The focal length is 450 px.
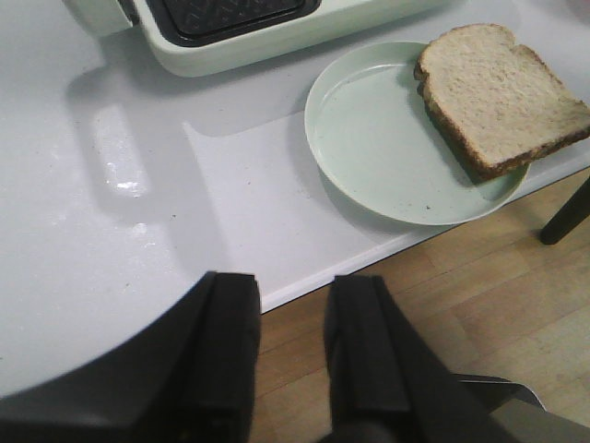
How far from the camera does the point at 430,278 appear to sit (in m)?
1.138

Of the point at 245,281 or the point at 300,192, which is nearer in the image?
the point at 245,281

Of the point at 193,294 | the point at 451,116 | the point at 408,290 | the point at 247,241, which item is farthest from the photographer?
the point at 408,290

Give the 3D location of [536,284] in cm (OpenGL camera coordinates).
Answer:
(60.2, -20.9, -113.9)

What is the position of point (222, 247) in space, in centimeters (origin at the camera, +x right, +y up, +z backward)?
(-5.4, -3.4, -33.2)

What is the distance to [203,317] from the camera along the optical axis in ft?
0.305

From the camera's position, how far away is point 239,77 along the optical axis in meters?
0.408

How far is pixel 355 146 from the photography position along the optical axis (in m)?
0.373

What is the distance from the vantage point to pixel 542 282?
3.746ft

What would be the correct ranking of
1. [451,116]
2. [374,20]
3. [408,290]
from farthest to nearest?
[408,290] > [374,20] > [451,116]

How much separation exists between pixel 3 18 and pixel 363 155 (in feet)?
1.200

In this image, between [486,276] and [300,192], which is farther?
[486,276]

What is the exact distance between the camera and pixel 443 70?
0.387 metres

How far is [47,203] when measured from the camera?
13.49 inches

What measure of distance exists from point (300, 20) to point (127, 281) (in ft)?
0.782

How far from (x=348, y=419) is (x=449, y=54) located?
378mm

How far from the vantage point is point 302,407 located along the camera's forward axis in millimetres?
1006

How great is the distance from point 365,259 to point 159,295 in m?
0.148

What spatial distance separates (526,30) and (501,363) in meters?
0.841

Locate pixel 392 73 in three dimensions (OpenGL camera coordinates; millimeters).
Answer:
(88, 116, -412)

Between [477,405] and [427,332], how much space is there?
1078 millimetres

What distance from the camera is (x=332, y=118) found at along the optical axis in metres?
0.384

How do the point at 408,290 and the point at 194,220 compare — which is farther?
the point at 408,290
